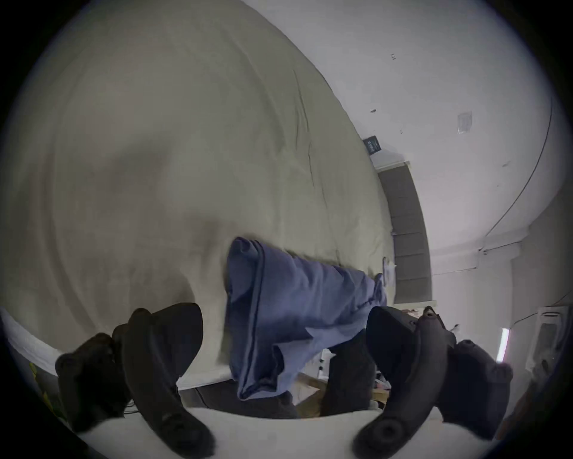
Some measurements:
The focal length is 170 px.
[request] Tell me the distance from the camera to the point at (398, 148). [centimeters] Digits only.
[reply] 111.4
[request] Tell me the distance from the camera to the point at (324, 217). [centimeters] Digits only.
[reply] 29.7
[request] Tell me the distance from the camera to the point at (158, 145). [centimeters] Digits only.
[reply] 9.8
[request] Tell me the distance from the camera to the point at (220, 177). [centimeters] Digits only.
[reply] 14.3
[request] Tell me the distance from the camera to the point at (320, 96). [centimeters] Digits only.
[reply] 48.2
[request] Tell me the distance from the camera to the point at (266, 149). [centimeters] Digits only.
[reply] 19.9
